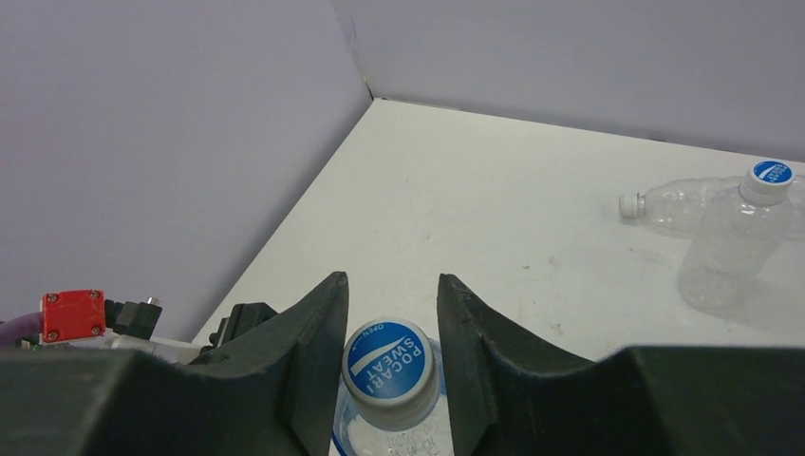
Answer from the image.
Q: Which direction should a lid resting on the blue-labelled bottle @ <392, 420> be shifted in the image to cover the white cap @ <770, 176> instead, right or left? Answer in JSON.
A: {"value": "right"}
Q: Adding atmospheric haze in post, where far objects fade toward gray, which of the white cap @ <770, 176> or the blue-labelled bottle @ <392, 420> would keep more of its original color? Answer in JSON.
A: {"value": "the blue-labelled bottle"}
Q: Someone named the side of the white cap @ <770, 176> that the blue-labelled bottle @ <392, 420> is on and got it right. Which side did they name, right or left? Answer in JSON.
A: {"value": "left"}
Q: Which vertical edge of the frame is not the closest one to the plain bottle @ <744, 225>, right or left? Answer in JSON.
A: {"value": "left"}
